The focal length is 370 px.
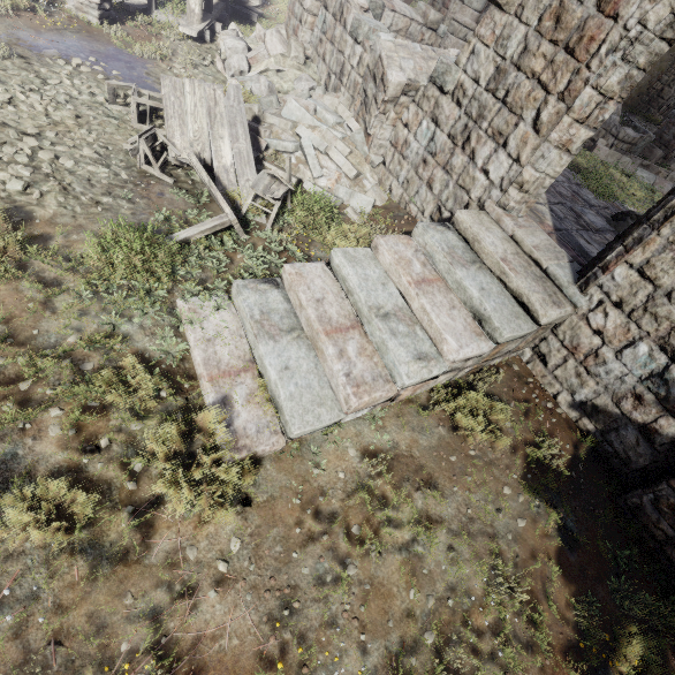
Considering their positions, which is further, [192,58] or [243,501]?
[192,58]

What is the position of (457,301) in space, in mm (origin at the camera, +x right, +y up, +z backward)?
(1830, 551, -5541)

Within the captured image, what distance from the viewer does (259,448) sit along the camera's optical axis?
429 cm

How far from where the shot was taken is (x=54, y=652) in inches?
120

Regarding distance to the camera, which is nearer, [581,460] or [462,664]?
[462,664]

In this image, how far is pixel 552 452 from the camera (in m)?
5.28

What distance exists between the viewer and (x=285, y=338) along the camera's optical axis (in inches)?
197

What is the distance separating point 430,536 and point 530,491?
1577 millimetres

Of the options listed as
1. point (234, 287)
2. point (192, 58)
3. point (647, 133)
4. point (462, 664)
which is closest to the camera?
point (462, 664)

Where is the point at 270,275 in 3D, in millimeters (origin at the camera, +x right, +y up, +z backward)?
(-1030, 948, -5687)

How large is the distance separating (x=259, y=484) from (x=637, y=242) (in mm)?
5717

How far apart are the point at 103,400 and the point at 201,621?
2.42 m

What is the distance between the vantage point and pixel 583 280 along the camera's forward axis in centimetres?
545

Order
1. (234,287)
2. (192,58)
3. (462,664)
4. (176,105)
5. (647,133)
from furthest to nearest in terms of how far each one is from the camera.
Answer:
(647,133) > (192,58) > (176,105) > (234,287) > (462,664)

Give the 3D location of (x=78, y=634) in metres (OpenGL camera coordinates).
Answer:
(-2.15, -2.47, -3.15)

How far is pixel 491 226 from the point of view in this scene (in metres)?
6.26

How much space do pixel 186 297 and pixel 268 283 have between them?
1155mm

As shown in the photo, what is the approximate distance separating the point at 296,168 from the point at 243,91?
11.0 feet

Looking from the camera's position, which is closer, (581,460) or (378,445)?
(378,445)

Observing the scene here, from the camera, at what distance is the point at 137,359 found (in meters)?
4.43

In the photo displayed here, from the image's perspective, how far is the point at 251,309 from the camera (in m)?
5.08

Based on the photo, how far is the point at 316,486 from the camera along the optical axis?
4.41 m

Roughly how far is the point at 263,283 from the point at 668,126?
19.1m
